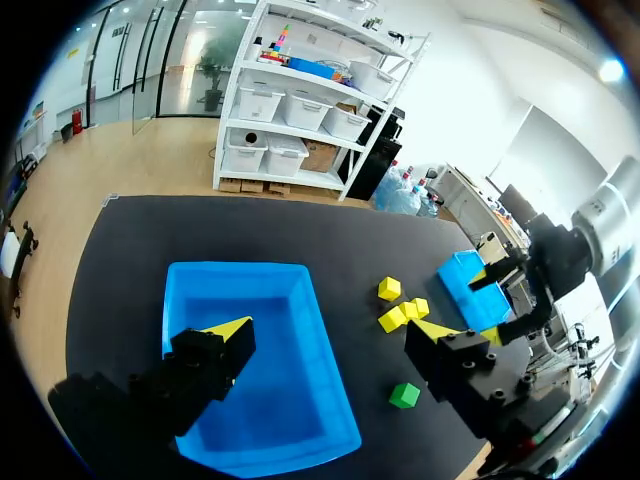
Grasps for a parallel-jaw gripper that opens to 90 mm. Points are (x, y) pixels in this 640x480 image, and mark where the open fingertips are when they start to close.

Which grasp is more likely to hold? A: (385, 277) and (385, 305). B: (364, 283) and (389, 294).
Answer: A

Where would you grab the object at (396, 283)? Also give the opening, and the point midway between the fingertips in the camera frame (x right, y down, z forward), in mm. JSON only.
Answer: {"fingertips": [[381, 278], [389, 304]], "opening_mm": 56, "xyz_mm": [103, 87, 376]}

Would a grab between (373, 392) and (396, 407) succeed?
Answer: No

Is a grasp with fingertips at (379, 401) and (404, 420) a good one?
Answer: No

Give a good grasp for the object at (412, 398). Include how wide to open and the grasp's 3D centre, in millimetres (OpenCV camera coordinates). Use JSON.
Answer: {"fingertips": [[383, 386], [417, 400]], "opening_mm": 74, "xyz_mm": [108, 226, 246]}

